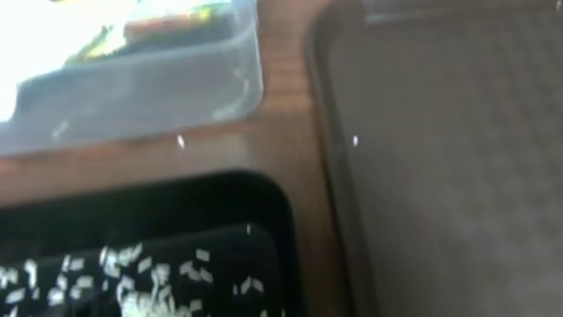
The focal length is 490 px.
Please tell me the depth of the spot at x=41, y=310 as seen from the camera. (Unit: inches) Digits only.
9.4
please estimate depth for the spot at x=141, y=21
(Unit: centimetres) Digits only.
20.9
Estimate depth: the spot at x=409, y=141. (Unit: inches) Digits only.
10.7
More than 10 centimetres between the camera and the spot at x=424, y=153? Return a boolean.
True
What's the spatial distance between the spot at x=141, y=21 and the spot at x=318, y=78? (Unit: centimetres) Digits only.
11.6
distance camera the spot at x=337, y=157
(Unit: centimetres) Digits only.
26.5
